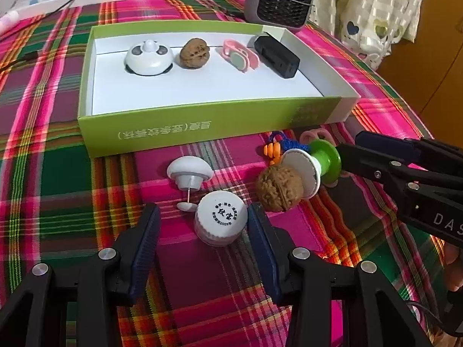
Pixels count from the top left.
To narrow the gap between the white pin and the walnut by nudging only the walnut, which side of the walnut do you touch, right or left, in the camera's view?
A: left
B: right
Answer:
B
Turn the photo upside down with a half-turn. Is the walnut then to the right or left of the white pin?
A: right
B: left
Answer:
B
